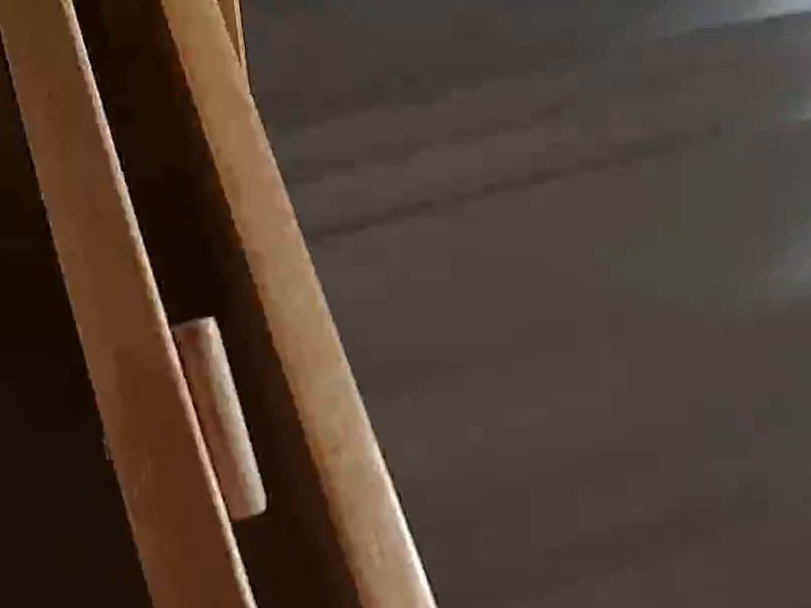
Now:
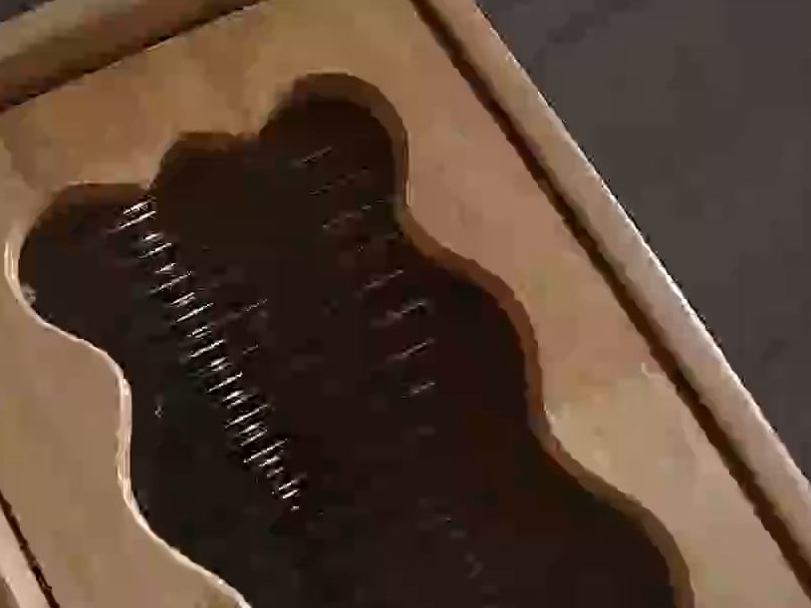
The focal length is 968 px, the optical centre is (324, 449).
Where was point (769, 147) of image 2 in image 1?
[581, 369]
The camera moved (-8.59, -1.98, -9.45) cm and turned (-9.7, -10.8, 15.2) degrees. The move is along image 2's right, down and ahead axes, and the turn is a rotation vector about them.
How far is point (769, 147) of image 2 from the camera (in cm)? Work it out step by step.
Same point in image 1: (581, 369)
Lens distortion: too large to triangulate
Depth ≈ 111.8 cm
